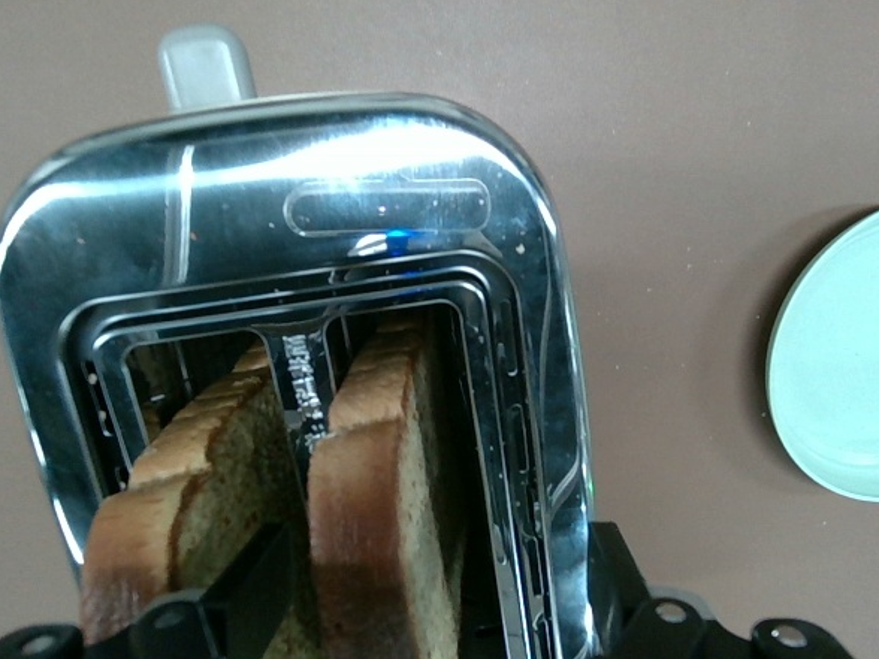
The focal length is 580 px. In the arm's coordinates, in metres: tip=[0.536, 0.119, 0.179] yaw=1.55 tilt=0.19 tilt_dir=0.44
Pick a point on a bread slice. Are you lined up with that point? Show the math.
Bread slice: pixel (387, 525)
Spot straight below the gripper: (440, 540)
Offset right in the picture ≈ -0.012 m
Offset up in the picture ≈ 0.029 m
Picture right, in the arm's axes = (cos(yaw), sin(yaw)) = (cos(1.55), sin(1.55)) = (0.021, 1.000)
Picture up, in the arm's axes = (-sin(yaw), cos(yaw)) = (-1.000, 0.021)
Move = offset right × picture right + offset up × picture up = -0.012 × (0.021, 1.000) + 0.029 × (-1.000, 0.021) = (-0.029, -0.011) m
Target = tip + move = (0.536, 0.119) + (-0.029, -0.011) = (0.507, 0.108) m
Length of the move = √((-0.029)² + (-0.011)²) = 0.031 m
Lined up (within 0.02 m)? 0.031 ≥ 0.02, so no
